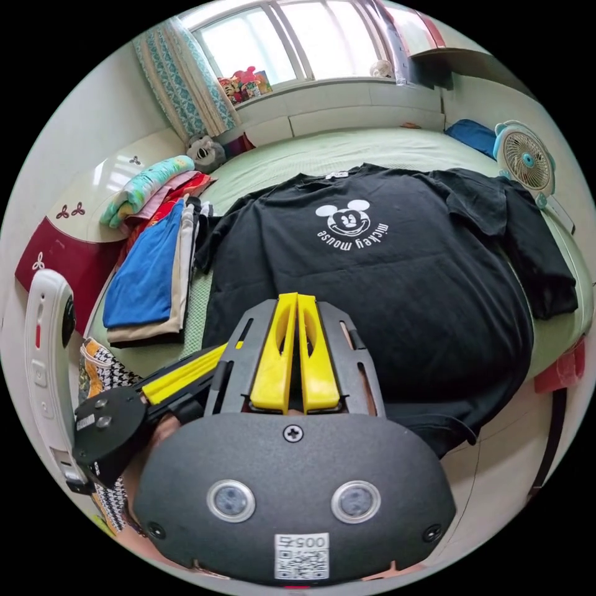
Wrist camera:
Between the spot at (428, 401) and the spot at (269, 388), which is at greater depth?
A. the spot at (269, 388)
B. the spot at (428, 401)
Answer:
B
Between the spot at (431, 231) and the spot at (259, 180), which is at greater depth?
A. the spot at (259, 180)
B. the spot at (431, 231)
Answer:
A
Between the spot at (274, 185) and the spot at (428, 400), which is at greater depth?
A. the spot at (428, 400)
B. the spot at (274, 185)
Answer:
B
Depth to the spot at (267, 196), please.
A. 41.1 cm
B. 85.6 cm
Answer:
A
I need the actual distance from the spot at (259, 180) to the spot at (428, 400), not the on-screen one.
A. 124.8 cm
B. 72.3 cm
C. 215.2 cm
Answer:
B
